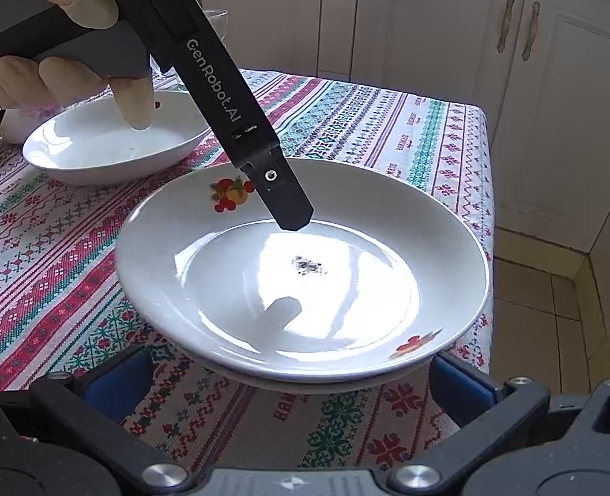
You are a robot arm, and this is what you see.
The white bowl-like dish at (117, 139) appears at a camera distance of 396 mm.
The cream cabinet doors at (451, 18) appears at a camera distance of 853 mm.
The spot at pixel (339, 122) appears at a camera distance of 444 mm.
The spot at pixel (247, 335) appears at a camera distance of 183 mm.
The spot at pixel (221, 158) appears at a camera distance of 369 mm.
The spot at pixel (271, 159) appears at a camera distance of 175 mm.
